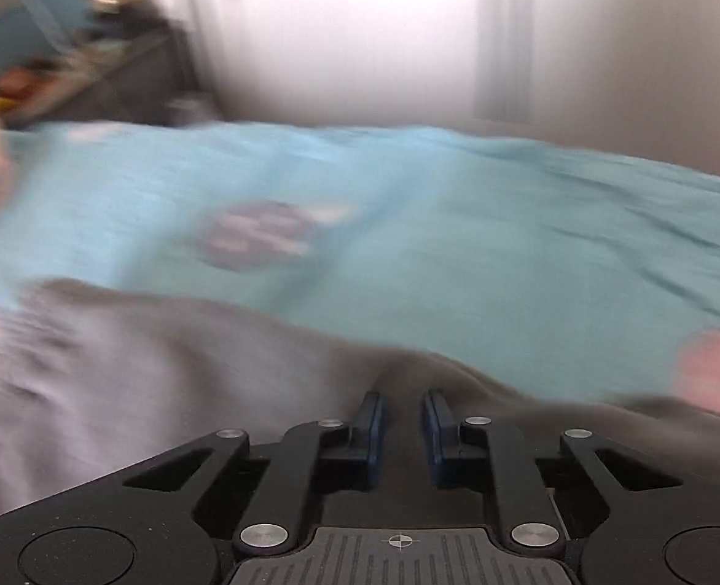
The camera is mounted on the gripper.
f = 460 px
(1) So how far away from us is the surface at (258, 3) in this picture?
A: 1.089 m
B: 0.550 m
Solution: A
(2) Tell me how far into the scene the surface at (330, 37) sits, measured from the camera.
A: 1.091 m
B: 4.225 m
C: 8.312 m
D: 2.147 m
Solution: A
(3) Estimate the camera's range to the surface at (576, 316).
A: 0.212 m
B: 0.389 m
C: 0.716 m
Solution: A
